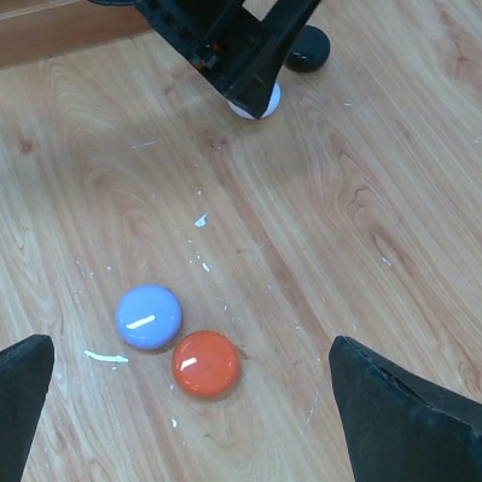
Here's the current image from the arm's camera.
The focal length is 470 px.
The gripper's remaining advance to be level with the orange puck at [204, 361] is 10 cm.
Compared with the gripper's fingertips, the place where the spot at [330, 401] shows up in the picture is lower.
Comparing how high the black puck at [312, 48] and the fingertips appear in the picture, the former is higher.
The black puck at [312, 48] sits 45 cm from the camera.
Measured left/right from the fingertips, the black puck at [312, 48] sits 10 cm to the right.
